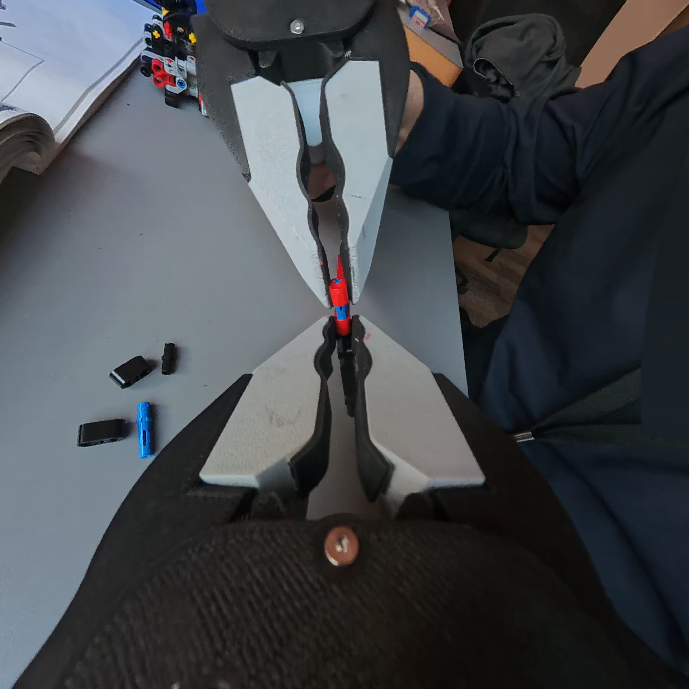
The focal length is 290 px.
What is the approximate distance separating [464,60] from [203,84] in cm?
114.3

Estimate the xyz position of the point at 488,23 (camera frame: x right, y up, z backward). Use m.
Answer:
(0.414, 0.926, -0.833)

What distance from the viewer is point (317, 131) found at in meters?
0.153

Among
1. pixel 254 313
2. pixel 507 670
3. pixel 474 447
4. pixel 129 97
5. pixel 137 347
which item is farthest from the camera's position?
pixel 129 97

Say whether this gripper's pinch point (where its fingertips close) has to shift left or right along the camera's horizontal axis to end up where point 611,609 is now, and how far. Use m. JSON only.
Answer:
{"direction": "right", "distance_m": 0.043}

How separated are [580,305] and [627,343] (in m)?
0.047

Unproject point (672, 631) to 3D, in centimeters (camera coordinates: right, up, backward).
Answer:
(21.6, -18.9, -19.1)

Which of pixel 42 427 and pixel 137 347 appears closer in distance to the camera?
pixel 42 427

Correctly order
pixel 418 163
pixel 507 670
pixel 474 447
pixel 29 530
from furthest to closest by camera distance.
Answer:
pixel 418 163
pixel 29 530
pixel 474 447
pixel 507 670

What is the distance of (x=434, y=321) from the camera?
25.6 centimetres

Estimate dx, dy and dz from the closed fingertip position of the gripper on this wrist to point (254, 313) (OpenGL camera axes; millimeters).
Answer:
(-57, 5, -31)

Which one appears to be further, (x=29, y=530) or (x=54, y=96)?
(x=54, y=96)

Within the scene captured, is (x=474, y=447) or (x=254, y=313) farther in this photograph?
(x=254, y=313)

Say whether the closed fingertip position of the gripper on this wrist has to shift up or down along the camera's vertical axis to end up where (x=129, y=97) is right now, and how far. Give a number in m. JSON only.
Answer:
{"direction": "up", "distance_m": 0.178}

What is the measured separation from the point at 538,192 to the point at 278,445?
1.301 ft

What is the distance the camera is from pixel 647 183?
0.706 ft

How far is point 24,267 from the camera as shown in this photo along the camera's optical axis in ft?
0.461

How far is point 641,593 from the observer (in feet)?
0.659

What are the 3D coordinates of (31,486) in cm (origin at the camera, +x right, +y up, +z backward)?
(-11.7, -5.3, -10.8)

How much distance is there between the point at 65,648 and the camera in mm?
42

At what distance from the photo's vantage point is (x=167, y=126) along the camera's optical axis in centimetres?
22.7

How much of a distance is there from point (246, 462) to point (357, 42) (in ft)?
0.554

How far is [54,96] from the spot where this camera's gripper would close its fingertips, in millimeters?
241

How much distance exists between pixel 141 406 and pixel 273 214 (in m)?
0.104

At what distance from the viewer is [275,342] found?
179mm

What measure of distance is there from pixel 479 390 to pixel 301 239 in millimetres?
263

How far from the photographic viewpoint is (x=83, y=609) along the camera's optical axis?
4.6 centimetres
